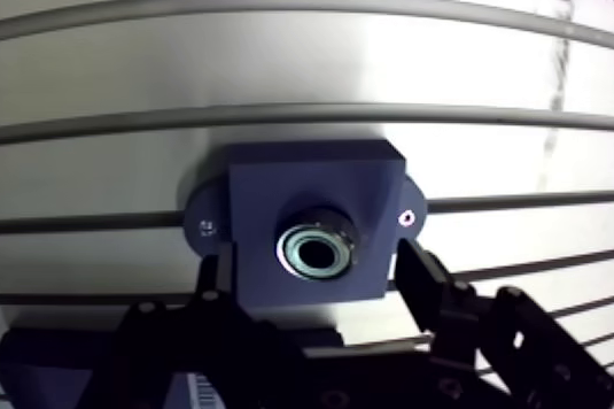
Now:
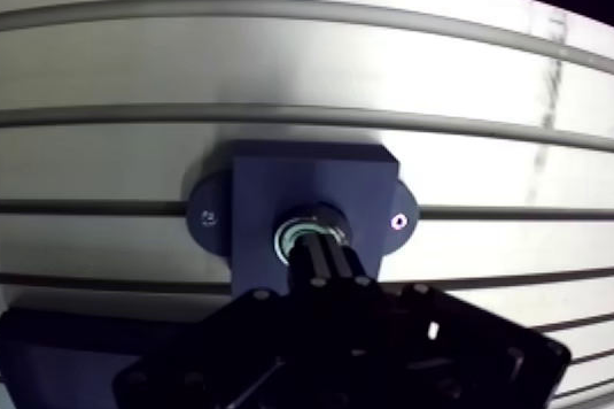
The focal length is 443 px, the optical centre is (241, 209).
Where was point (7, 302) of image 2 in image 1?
[8, 323]
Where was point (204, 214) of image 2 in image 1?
[202, 223]
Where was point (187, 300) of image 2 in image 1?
hidden
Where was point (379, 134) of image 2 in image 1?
[382, 128]
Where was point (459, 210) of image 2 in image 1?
[469, 201]
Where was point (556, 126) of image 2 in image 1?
[565, 109]
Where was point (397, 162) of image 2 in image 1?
[403, 158]
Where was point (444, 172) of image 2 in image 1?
[452, 164]
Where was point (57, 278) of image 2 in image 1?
[57, 295]
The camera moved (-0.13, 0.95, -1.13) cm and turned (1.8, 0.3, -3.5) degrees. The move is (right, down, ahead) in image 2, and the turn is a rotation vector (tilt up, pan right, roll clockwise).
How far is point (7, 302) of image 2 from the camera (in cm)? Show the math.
Same point in image 1: (8, 323)
Lens distortion: too large to triangulate
Estimated depth ≈ 25.1 cm
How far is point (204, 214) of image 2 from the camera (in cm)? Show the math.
Same point in image 1: (202, 223)
Lens distortion: small
With the camera's turn undone = (202, 223) rotated by (-1.8, -0.3, 3.5) degrees = (198, 234)
Shift in y = 234 − 214 = 20 px
Pixels from centre = 234 − 209 = 25 px
Depth = (focal length × move down − pixels from centre × move ahead) ÷ shift = (443 × 0.95 − 25 × (-1.13)) ÷ 20 = (420.85 − (-28.25)) ÷ 20 = 449.1 ÷ 20 = 22.5 cm
